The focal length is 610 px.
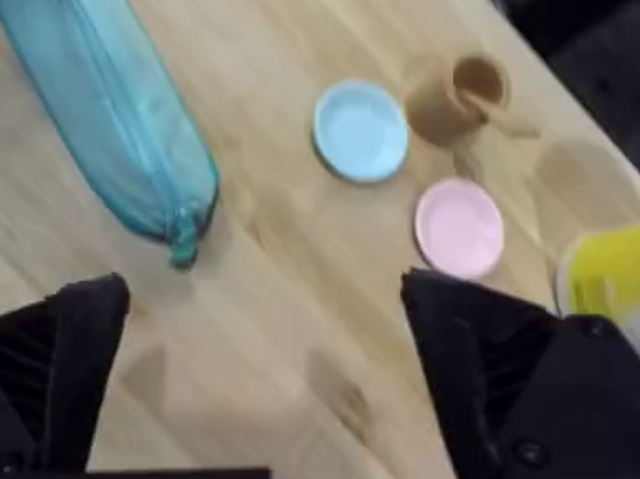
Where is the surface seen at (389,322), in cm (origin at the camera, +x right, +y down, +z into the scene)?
(5.2, 6.4, 46.9)

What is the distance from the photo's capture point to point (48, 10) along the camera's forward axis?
13.52 inches

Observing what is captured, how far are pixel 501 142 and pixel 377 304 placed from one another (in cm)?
18.7

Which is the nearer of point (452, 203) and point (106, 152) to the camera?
point (106, 152)

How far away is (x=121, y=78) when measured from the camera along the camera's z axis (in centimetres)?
33.4

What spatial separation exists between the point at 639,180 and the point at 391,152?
257mm

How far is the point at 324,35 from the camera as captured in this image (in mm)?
495

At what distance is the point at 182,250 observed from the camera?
38.4cm

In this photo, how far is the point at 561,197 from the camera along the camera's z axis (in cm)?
54.9

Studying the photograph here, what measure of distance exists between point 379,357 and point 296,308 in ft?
0.244

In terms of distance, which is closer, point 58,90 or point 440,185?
point 58,90

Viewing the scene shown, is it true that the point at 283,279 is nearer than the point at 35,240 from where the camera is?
No

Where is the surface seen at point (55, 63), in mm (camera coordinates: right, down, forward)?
(-162, -108, 358)

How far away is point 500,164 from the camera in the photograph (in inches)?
20.98

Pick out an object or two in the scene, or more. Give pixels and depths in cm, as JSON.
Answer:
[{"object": "bag", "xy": [106, 98], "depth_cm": 33.3}]

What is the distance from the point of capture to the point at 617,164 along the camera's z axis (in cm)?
57.8

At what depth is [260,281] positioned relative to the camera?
1.443ft

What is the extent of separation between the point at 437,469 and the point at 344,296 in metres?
0.146
